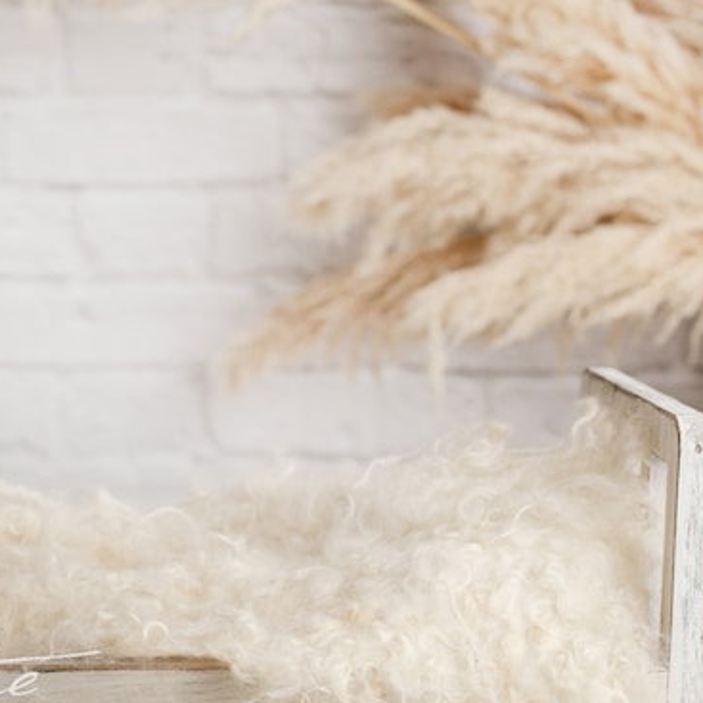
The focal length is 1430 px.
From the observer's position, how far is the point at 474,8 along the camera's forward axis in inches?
49.3

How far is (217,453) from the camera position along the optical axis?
137 centimetres

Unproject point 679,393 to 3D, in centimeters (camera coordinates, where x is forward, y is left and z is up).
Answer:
(138, -32, -4)

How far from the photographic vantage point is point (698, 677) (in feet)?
2.09

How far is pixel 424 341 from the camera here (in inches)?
52.9

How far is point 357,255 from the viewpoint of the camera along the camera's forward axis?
4.43ft

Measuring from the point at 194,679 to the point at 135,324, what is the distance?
2.50 feet

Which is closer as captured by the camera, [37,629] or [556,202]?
[37,629]

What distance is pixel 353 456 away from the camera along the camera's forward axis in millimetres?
1386

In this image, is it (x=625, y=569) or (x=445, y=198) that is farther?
(x=445, y=198)

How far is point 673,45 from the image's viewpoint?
122 centimetres

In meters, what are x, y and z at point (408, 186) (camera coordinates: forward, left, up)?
(1.24, -0.05, 0.14)

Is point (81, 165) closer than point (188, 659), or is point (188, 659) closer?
point (188, 659)

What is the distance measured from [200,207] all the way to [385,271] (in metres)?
0.19

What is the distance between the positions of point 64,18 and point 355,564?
2.63 ft

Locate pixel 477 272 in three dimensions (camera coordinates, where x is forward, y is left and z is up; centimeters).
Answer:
(120, -11, 7)

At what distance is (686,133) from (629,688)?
2.25 ft

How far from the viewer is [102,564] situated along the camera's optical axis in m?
0.82

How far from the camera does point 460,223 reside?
50.5 inches

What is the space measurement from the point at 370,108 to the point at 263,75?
0.11 meters

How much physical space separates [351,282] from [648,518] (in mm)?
630
